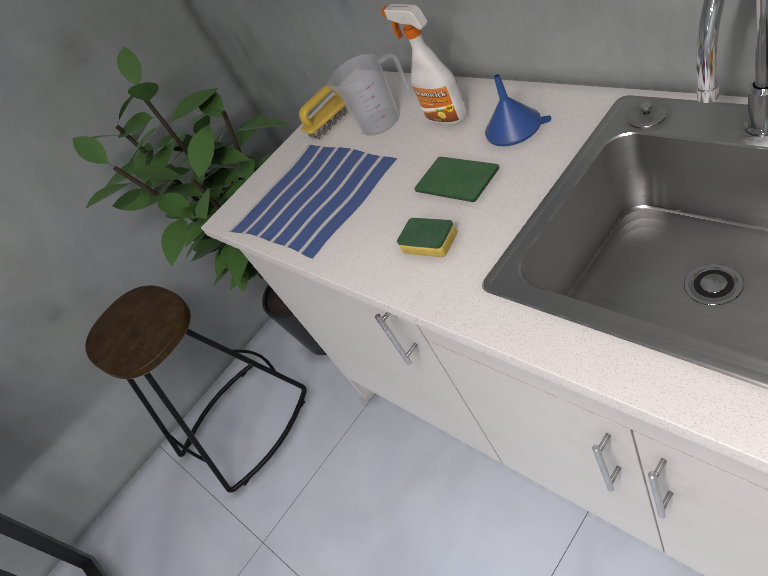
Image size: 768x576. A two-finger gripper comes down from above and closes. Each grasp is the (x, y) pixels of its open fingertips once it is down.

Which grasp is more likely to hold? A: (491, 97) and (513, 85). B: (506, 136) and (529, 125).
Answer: A

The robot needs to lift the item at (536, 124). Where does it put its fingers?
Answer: [[490, 98], [514, 86]]

